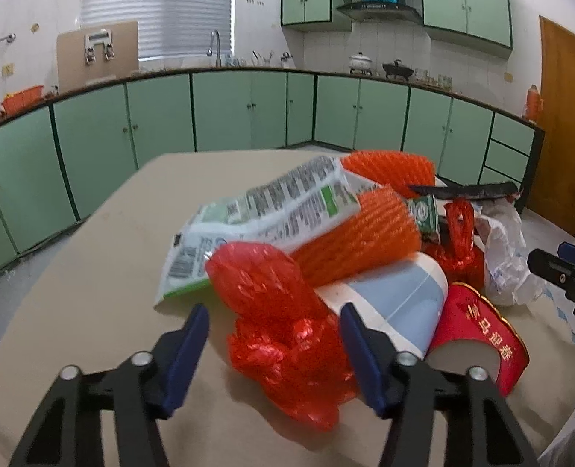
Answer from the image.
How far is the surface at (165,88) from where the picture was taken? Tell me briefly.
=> Close to 1.26 m.
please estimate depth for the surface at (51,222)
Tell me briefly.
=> About 0.99 m.
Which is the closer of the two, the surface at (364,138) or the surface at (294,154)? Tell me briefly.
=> The surface at (294,154).
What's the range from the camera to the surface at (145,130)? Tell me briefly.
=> 1.28 m.
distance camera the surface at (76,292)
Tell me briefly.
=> Its depth is about 0.18 m.
